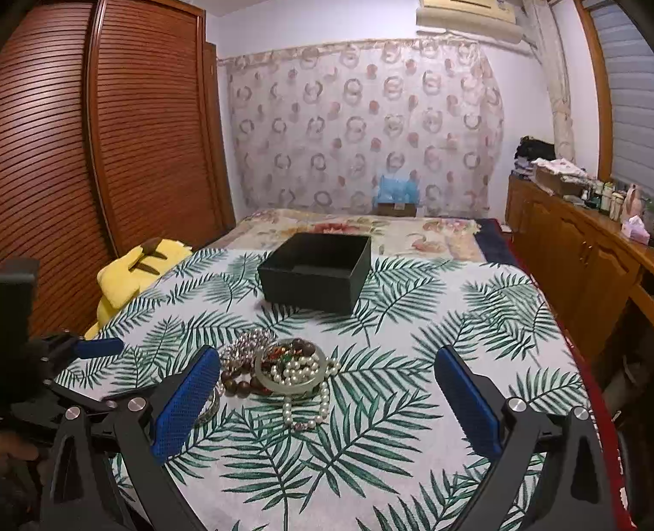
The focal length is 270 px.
farther from camera (pixel (463, 271) vs pixel (339, 203))	pixel (339, 203)
pixel (143, 324) depth value (cm)	33.2
pixel (142, 173) distance from viewpoint (cm)	85.2
pixel (185, 215) distance from lens (cm)	115.8
pixel (278, 420)/pixel (299, 229) farther from lens	pixel (299, 229)
